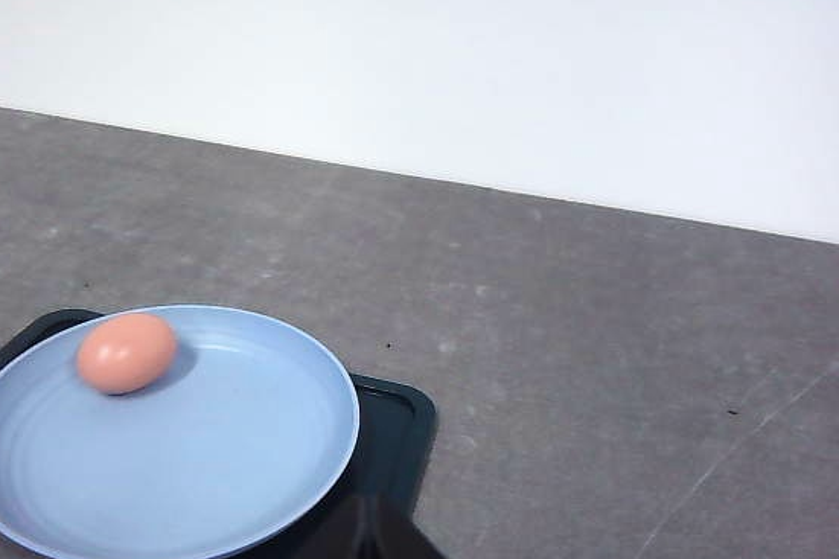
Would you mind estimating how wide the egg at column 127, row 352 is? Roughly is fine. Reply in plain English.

The egg at column 127, row 352: about 6 centimeters.

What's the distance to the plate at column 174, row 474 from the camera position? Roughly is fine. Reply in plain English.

It's 36 centimeters away.

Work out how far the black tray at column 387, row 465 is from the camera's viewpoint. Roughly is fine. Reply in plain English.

38 centimeters or so.

